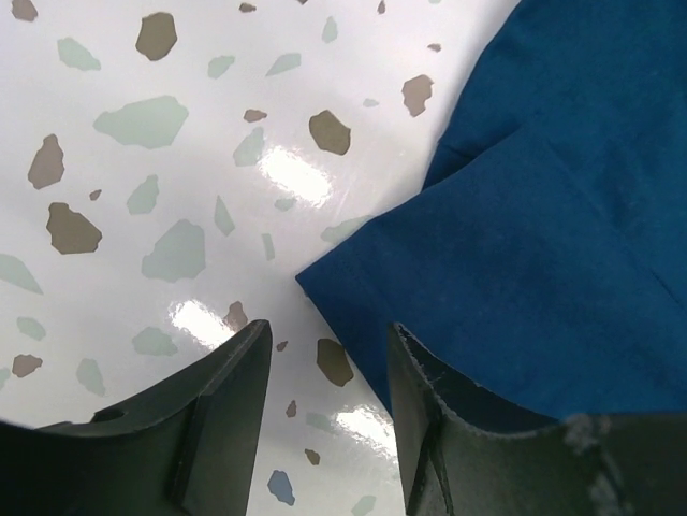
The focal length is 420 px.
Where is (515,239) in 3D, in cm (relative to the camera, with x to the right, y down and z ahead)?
(6.6, -0.9, 16.7)

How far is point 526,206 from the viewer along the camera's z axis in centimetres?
16.6

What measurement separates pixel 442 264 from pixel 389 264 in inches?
0.84

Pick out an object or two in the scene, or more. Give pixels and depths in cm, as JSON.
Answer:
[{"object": "navy hem", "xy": [537, 238], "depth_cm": 16.8}]

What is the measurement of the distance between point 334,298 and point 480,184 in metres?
0.073

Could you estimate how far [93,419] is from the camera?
0.070 meters

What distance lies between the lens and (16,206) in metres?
0.157

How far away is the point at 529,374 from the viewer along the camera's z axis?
0.169 meters

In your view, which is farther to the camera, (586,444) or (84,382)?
(84,382)

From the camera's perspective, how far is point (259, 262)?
165 millimetres

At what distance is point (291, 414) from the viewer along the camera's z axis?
169 millimetres

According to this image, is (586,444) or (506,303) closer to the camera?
(586,444)

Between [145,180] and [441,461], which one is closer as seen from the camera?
[441,461]

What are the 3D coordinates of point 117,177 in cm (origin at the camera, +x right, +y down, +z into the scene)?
(-9.0, -3.2, 16.0)

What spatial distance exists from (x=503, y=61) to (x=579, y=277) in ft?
0.303

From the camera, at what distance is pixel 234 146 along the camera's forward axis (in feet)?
0.535

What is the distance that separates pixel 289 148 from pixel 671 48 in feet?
0.524

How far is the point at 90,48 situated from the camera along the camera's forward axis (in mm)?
157
